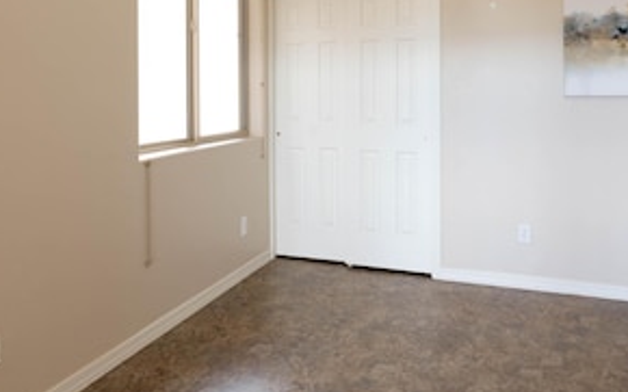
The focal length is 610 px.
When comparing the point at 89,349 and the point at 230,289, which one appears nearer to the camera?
the point at 89,349

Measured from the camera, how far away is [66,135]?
243 centimetres

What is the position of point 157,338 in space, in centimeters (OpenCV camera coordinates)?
(-81, 71, 314)

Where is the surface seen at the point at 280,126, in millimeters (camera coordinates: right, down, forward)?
(-256, -520, 4415)

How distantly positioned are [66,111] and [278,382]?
147 centimetres

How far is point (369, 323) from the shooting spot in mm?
3415

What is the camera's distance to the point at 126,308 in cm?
291

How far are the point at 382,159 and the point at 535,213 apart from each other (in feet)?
3.37

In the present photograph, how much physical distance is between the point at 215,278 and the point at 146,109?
1.17 meters

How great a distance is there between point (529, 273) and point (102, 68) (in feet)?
9.41

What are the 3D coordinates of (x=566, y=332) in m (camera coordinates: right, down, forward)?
(1.30, 0.69, 3.33)

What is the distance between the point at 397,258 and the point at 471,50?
148 cm

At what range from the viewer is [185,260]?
340 centimetres

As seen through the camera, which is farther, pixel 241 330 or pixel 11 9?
pixel 241 330

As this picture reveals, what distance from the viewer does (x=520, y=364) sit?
117 inches

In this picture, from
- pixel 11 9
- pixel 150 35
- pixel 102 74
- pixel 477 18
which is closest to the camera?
pixel 11 9

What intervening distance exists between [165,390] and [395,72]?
8.17 ft

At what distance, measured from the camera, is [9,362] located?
2259 mm

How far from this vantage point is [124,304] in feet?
9.49

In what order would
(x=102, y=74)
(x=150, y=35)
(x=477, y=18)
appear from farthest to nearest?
(x=477, y=18), (x=150, y=35), (x=102, y=74)

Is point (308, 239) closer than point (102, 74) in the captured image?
No

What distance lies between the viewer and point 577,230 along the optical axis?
3847 millimetres

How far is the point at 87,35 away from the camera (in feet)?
8.19
